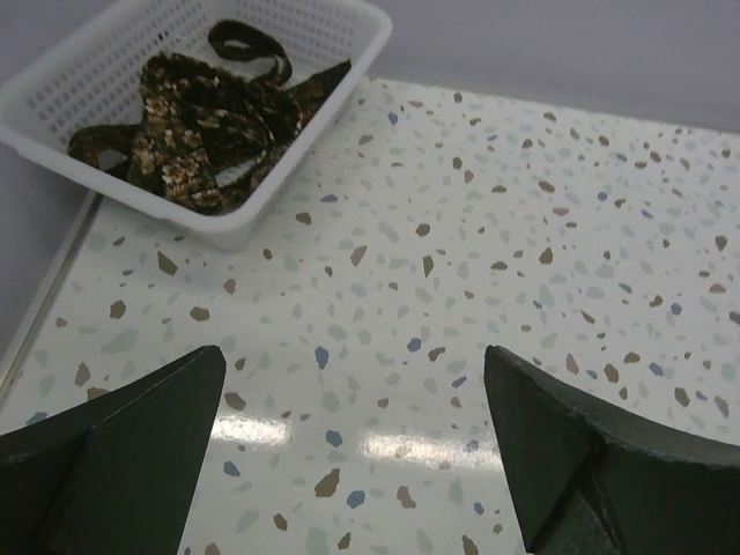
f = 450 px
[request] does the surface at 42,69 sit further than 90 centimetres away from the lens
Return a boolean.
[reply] False
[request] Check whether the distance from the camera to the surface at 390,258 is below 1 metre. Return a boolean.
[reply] True
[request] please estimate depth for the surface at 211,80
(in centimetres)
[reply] About 48.0 centimetres.
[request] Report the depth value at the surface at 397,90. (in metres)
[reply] About 0.603 metres.
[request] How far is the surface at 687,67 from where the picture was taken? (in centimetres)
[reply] About 58.6 centimetres.
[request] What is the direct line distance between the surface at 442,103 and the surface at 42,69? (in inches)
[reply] About 17.3 inches.
